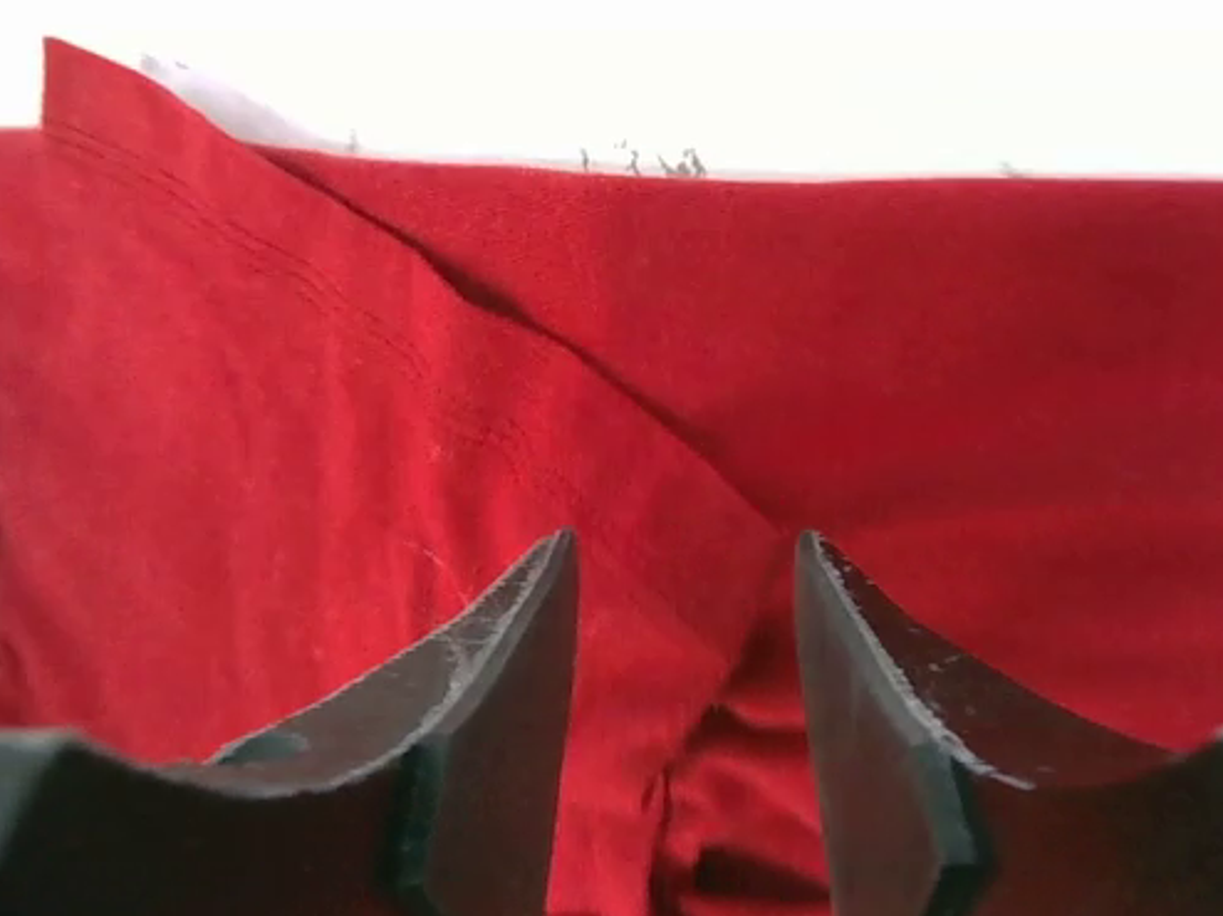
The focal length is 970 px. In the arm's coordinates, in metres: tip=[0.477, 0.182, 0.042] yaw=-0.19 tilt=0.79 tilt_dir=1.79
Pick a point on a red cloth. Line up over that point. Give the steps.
Red cloth: at (251, 402)
Spot straight below the gripper: (726, 533)
Offset right in the picture ~ -0.101 m
Offset up in the picture ~ 0.019 m
Picture right, in the arm's axes = (cos(yaw), sin(yaw)) = (cos(-0.19), sin(-0.19)) = (0.982, -0.189)
Picture up, in the arm's axes = (-sin(yaw), cos(yaw)) = (0.189, 0.982)
Move = offset right * picture right + offset up * picture up = -0.101 * (0.982, -0.189) + 0.019 * (0.189, 0.982) = (-0.096, 0.038) m
Goal = tip + move = (0.477, 0.182) + (-0.096, 0.038) = (0.381, 0.220) m
Length of the move = sqrt((-0.096)**2 + 0.038**2) = 0.103 m
Lined up before moving (within 0.02 m)? 0.103 >= 0.02, so no
